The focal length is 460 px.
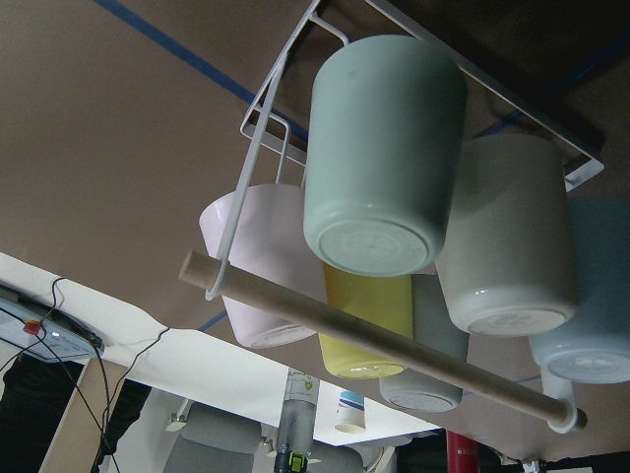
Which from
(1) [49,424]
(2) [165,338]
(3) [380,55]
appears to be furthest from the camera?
(1) [49,424]

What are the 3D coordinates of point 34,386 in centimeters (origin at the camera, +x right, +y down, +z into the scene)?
(-80.1, 42.1, 130.2)

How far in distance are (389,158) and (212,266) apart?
0.086m

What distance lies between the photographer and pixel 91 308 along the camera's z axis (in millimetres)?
894

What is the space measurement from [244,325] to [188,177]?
0.190 meters

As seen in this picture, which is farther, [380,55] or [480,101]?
[480,101]

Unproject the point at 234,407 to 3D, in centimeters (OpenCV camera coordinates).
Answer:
(-23.2, 48.4, 131.9)

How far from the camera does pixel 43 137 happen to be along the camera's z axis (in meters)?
0.388

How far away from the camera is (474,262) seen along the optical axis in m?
0.211

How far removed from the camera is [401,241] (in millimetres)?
176

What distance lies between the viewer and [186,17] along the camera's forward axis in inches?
11.34

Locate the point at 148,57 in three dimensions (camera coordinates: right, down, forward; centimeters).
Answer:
(-11.5, -12.5, 31.4)

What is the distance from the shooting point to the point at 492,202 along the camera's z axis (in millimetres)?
214

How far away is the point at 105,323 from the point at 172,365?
0.219 meters

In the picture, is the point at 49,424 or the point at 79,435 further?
the point at 49,424

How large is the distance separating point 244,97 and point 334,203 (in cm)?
19.1

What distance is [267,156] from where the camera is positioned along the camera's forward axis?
0.371 meters

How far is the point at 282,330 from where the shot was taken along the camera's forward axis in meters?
0.261

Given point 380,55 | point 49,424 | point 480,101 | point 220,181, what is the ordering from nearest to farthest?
1. point 380,55
2. point 480,101
3. point 220,181
4. point 49,424

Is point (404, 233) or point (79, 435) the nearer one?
point (404, 233)

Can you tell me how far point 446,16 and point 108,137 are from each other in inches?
10.83

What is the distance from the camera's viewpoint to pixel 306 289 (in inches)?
10.30

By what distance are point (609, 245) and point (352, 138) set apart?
0.154 metres
